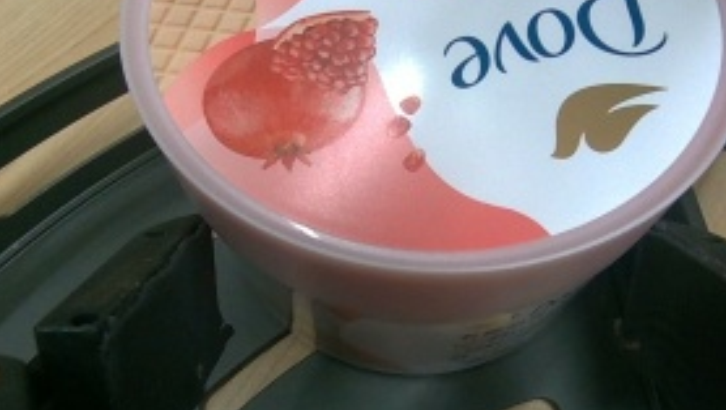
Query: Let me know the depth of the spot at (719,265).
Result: 7.4 cm
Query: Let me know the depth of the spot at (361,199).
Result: 7.5 cm
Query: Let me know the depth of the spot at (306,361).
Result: 13.4 cm
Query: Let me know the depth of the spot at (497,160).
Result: 7.7 cm
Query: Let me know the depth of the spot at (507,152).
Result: 7.7 cm
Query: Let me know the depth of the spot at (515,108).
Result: 8.0 cm
